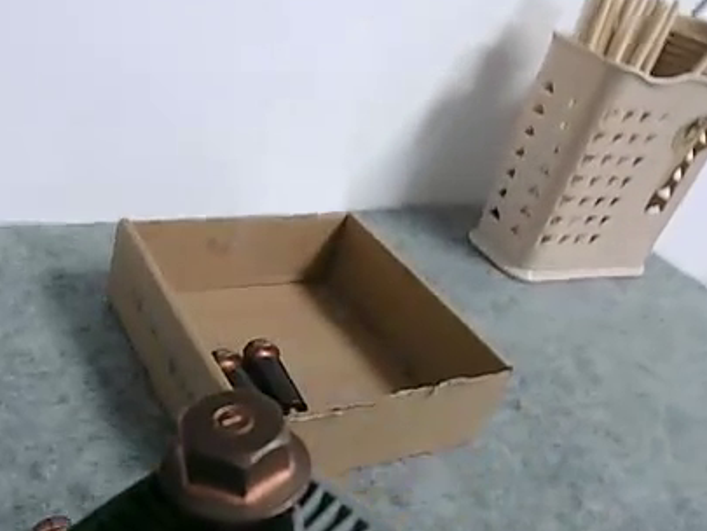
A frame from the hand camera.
In the wrist camera image, does the copper bolt at (236, 455) need to be moved right or left to be at the beige perforated holder at (611, 152)?
Right
Which way in the image, up or down, should the robot move the beige perforated holder at (611, 152) to put it at the copper bolt at (236, 455)?
Down
If a person carried the copper bolt at (236, 455) to the beige perforated holder at (611, 152), would they be moving it farther from the camera or closer to the camera?
Farther
Is the width of the beige perforated holder at (611, 152) small enough for fingers that open to 4 inches? Yes or no?
No
